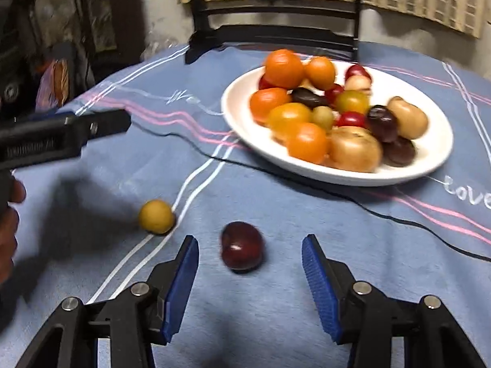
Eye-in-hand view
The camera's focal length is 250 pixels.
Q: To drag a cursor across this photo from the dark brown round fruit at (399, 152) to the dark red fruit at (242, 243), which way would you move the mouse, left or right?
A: left
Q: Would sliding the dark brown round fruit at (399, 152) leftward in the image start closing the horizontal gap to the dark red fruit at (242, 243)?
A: yes
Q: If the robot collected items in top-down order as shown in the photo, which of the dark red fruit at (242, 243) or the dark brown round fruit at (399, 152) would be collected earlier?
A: the dark brown round fruit
